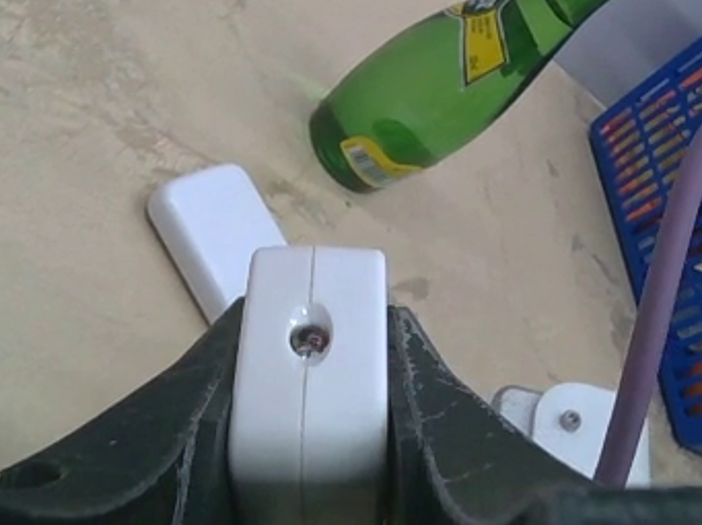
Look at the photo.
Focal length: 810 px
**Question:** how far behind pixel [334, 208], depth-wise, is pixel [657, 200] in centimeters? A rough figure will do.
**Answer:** 26

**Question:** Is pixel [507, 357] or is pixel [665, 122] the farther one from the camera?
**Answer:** pixel [665, 122]

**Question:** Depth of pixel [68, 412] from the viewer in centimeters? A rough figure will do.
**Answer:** 27

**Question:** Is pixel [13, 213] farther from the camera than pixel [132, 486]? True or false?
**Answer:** true

